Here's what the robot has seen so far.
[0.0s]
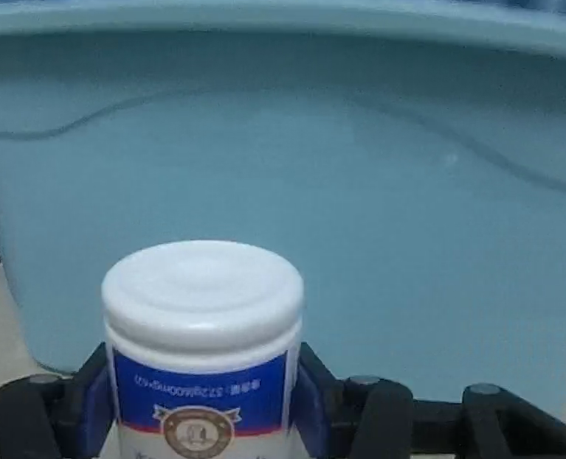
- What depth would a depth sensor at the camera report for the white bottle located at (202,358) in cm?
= 9.7
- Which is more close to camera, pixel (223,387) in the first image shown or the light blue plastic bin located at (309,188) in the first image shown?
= pixel (223,387) in the first image shown
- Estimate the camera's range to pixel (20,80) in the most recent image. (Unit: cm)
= 17.9
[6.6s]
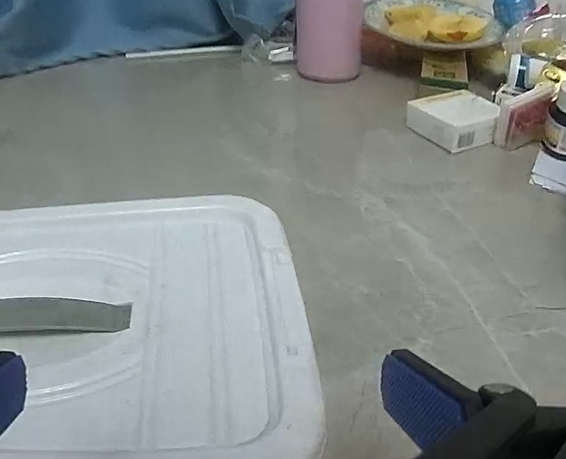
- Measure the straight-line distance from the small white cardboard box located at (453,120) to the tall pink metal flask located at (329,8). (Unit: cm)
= 21.3
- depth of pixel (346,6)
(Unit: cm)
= 59.6
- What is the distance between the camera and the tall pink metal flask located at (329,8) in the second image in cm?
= 59.5
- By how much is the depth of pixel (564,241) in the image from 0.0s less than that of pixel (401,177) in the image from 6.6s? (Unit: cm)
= 28.1
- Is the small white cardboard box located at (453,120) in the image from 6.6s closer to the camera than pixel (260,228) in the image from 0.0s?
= no
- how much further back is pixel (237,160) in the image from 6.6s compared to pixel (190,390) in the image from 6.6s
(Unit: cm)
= 22.1
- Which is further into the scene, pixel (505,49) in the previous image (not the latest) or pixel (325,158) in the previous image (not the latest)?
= pixel (325,158) in the previous image (not the latest)
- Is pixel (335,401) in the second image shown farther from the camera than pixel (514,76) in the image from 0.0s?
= yes
